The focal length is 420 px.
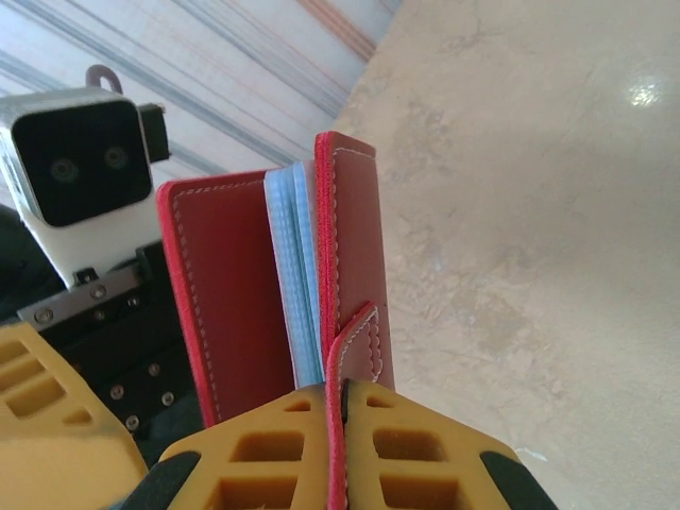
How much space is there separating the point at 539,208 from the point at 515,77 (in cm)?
15.1

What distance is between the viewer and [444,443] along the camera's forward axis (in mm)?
66

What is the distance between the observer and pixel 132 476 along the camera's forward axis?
0.311 feet

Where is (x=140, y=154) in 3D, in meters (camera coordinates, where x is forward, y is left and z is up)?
(0.159, 0.075, 0.037)

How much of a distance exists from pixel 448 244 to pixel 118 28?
499 mm

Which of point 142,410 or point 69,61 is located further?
point 69,61

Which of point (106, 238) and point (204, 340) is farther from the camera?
point (106, 238)

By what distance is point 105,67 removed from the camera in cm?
53.9

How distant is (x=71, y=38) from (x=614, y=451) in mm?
681

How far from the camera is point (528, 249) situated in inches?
12.78

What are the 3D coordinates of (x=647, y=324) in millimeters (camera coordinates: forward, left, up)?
(248, -185, -43)

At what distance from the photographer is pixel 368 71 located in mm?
626

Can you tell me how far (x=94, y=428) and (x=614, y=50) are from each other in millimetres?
416

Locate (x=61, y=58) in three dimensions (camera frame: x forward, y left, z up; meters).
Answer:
(0.520, 0.347, 0.243)

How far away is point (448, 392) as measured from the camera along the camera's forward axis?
1.087ft

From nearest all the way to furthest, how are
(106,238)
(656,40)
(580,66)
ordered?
(106,238) → (656,40) → (580,66)

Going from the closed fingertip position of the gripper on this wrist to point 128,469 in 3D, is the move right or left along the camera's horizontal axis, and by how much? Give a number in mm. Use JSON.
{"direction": "left", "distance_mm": 48}

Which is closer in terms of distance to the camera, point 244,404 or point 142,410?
point 244,404

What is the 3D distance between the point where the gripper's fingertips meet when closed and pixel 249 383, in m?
0.047

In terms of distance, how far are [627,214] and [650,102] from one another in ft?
0.283

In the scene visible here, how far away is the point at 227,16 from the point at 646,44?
503 mm

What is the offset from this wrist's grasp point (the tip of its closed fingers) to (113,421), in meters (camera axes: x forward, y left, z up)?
(0.004, 0.054, -0.006)

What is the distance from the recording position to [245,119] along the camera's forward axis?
0.647m

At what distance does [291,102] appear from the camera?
668mm

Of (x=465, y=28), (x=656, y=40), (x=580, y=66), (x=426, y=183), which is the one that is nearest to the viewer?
(x=656, y=40)

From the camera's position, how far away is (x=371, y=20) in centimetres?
66.9

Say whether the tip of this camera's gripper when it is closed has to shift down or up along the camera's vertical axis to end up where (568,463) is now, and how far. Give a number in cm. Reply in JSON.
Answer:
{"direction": "down", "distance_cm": 9.5}
